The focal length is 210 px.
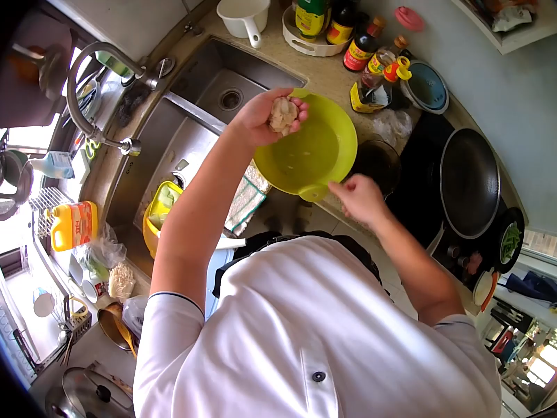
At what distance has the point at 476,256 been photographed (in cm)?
56.2

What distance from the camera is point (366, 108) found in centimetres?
48.2

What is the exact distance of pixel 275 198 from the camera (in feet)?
4.495

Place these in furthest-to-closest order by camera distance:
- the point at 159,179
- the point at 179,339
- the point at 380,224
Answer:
the point at 159,179 → the point at 380,224 → the point at 179,339

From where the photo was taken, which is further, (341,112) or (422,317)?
(341,112)

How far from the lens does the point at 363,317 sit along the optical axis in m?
0.212

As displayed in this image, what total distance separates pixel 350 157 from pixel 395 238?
0.229 metres

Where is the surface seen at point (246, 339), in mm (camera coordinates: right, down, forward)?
(-37, 140, 199)

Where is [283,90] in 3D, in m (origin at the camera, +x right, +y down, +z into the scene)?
(0.004, -0.208, 0.335)

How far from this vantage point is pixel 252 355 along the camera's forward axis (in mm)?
177

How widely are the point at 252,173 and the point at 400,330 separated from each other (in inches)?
18.98

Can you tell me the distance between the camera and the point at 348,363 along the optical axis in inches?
6.52

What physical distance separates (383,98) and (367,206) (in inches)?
14.07

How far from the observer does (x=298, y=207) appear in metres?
1.343

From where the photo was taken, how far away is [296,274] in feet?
0.983

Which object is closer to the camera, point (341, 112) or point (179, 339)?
point (179, 339)

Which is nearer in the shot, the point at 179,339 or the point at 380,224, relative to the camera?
the point at 179,339

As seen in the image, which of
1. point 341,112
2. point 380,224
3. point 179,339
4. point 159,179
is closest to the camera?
point 179,339

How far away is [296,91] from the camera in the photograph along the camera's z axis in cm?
43.7

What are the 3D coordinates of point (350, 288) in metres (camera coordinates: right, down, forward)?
(0.092, 0.104, 0.254)

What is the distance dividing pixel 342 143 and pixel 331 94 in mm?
165

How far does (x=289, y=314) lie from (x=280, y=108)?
31.3 cm

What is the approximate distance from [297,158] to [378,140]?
0.706ft
